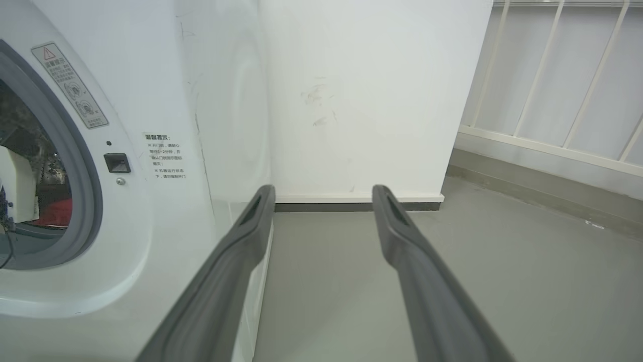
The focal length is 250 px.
<question>What's the depth to the surface at (312, 178) (cm)? A rough figure will do.</question>
<answer>98 centimetres.</answer>
<question>Looking at this photo, is the pale railing at (552, 75) or the white wall at (362, 100) farther from where the picture was taken?</question>
<answer>The pale railing sits farther back.</answer>
<question>What's the distance to the surface at (248, 153) from the camera position (cm)? A rough figure will do.</question>
<answer>47 centimetres from the camera.</answer>
